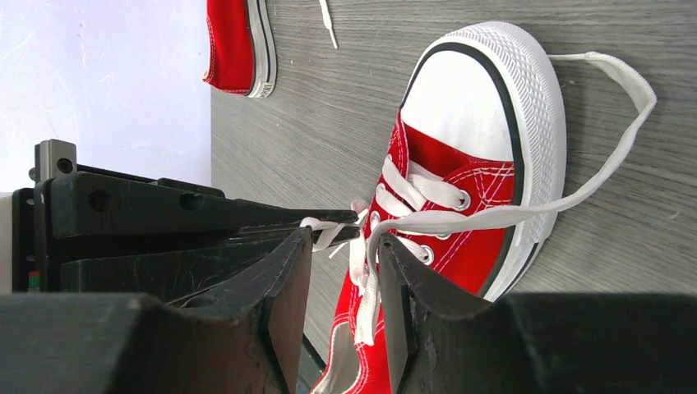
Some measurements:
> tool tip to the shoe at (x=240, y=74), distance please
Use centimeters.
approximately 28 cm
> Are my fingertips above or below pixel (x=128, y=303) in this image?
above
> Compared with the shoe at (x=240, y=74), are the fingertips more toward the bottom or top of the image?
bottom
